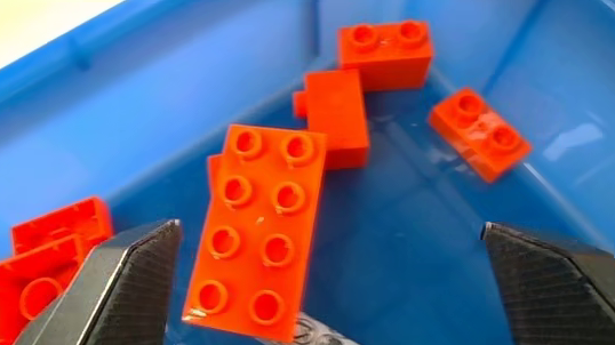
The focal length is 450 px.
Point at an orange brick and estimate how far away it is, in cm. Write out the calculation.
Pixel: (255, 226)
Edges: (238, 332), (272, 128)
Span in pixels = √((272 - 238)² + (332 - 128)²) = 207 px
Real span ≈ 6.2 cm
Distance = focal length × real span / span in pixels = 450 × 6.2 / 207 = 13.5 cm
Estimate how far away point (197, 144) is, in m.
0.166
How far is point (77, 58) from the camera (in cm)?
11.7
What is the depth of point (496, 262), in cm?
9.5
